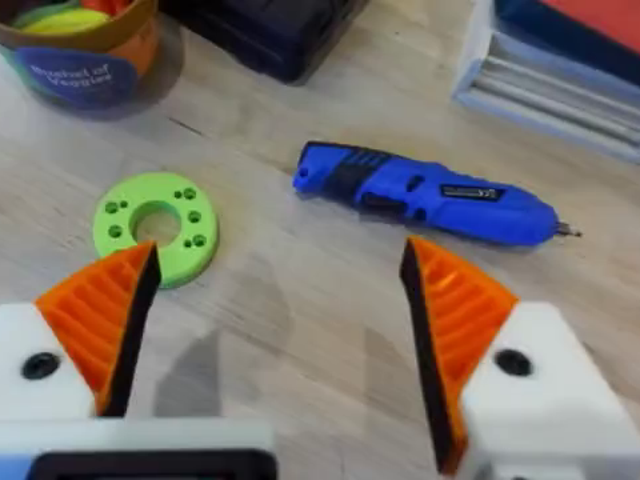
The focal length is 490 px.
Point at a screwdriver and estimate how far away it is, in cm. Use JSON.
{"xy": [424, 200], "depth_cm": 36.4}
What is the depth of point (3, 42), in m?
0.32
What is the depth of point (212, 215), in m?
0.36
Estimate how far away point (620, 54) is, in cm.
38.7
